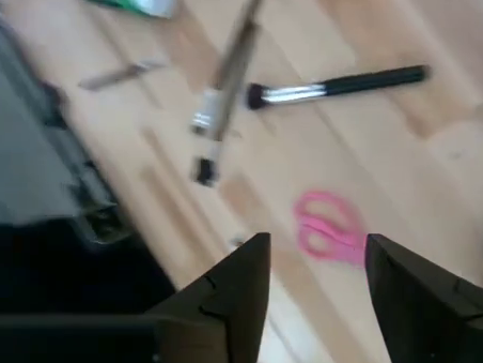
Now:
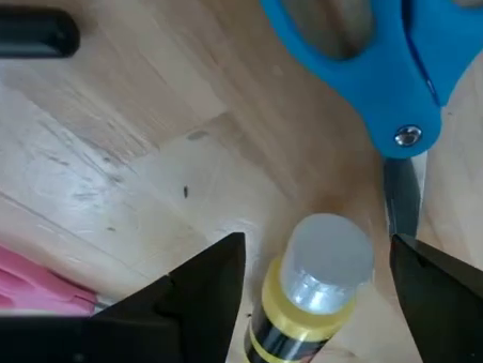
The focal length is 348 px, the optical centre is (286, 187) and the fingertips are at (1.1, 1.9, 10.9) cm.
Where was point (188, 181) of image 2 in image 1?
[457, 148]
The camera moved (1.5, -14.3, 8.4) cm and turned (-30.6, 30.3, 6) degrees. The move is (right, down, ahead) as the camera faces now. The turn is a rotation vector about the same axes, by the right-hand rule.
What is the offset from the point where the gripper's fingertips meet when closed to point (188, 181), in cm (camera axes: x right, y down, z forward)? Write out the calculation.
Match in image 1: (457, 148)
Lens distortion: small
With the camera's turn undone = (457, 148) rotated by (30.6, -30.3, -6) degrees = (256, -72)
Shift in y = -72 − 181 = -253 px
Pixels from centre = -72 − 187 = -259 px
Depth = (focal length × move down − pixels from centre × move ahead) ÷ shift = (348 × (-14.3) − (-259) × 8.4) ÷ (-253) = (-4976.4 − (-2175.6)) ÷ (-253) = -2800.8 ÷ (-253) = 11.1 cm
Right of the camera = (x − centre x) × depth ÷ focal length = (188 − 286) × 11.1 ÷ 348 = -3.1 cm
Down from the camera = (y − centre y) × depth ÷ focal length = (181 − 187) × 11.1 ÷ 348 = -0.2 cm
From the fingertips = (right, down, depth) − fingertips = (-3.1, -0.2, 11.1) − (1.1, 1.9, 10.9) = (-4.2, -2.1, 0.2) cm
Between the fingers? no
